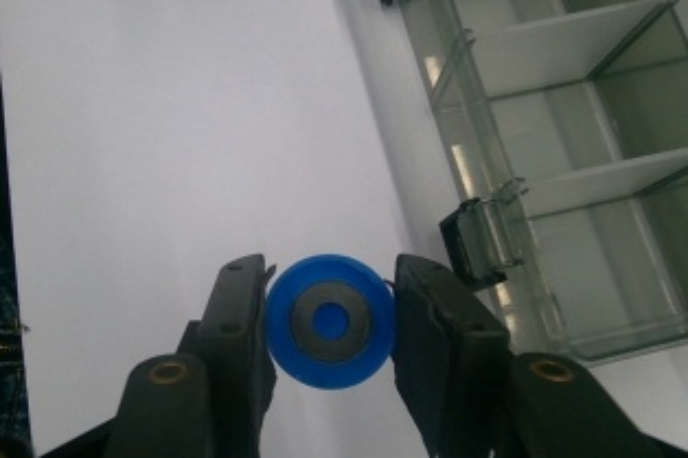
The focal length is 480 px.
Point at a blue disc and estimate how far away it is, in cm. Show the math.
Pixel: (336, 270)
Opposite edges: (329, 255), (329, 388)
Apparent span = 388 − 255 = 133 px
Physical span ≈ 2.6 cm
Distance = focal length × physical span / apparent span = 480 × 2.6 / 133 = 9.4 cm
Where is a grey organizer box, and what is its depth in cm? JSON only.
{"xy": [590, 93], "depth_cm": 17.9}
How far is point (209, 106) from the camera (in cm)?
18.1
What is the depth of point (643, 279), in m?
0.17
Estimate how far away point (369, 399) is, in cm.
15.8
